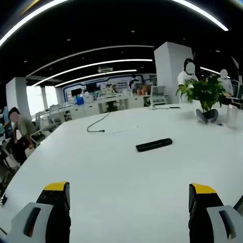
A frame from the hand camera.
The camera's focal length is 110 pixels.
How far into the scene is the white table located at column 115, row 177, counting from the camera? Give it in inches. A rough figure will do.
The camera is 11 in from the white table located at column 115, row 177.
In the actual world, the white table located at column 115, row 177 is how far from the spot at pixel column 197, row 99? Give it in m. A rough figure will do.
Around 0.71 m.
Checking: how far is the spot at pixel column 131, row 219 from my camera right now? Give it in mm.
I'd estimate 149 mm.
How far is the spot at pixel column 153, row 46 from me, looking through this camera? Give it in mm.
Maybe 3020 mm.
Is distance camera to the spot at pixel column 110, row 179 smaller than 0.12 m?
no
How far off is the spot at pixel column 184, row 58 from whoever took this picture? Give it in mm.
Somewhere near 2400 mm.
